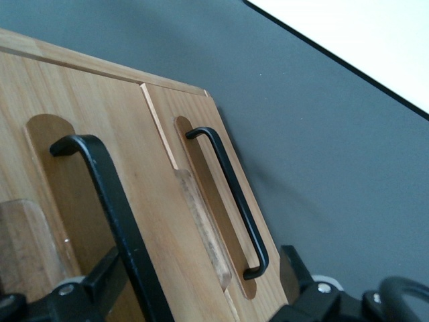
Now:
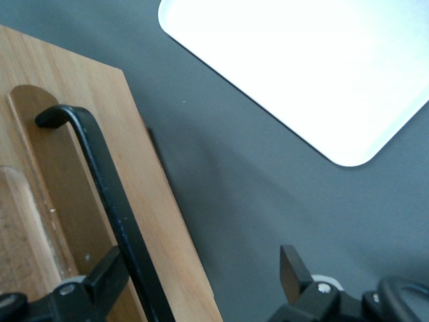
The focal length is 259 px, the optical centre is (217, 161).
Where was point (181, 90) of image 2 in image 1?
[257, 62]
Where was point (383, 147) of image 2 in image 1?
out of view
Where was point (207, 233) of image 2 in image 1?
[287, 222]
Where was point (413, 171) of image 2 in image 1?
out of view
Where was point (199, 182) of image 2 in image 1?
[278, 165]
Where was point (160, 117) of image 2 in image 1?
[232, 94]
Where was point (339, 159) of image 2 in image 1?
out of view
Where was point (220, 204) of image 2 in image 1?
[304, 189]
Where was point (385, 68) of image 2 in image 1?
out of view
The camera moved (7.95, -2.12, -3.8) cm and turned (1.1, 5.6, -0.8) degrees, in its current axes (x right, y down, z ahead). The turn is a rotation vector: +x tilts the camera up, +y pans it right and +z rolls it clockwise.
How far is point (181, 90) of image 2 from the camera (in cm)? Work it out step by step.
Match in image 1: (257, 62)
Lens distortion: small
With the camera's turn undone = (257, 62) rotated by (-1.1, -5.6, 0.8) degrees = (233, 69)
Shift in x = 233 - 181 = 52 px
Pixels from centre = 233 - 217 = 16 px
Depth = (focal length · move right - pixels from centre · move ahead) / shift = (259 · 7.95 - 16 · (-3.8)) / 52 = (2059.05 - (-60.8)) / 52 = 2119.85 / 52 = 40.8 cm
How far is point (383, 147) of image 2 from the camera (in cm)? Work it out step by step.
Match in image 1: out of view, so can't triangulate
Depth ≈ 32.4 cm
